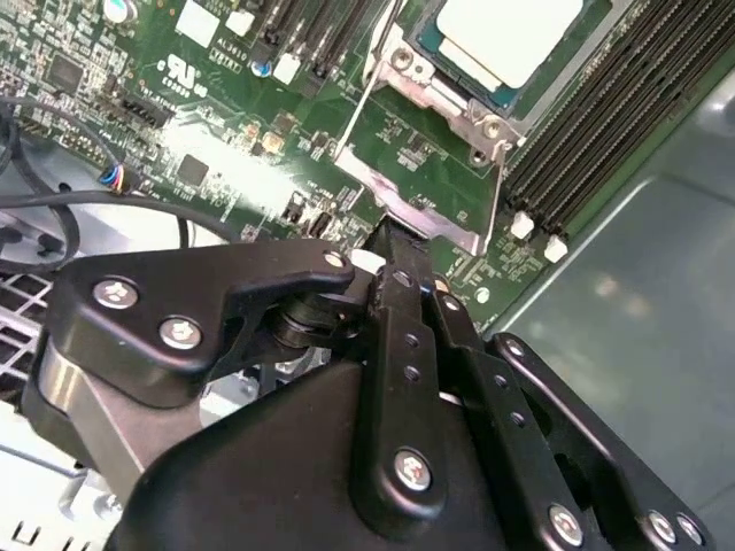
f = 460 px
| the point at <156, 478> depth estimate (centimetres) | 5.5 |
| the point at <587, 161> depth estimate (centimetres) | 19.9 |
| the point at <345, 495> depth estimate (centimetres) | 6.3 |
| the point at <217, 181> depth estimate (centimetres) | 20.2 |
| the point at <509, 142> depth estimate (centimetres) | 19.4 |
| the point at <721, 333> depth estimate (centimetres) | 13.8 |
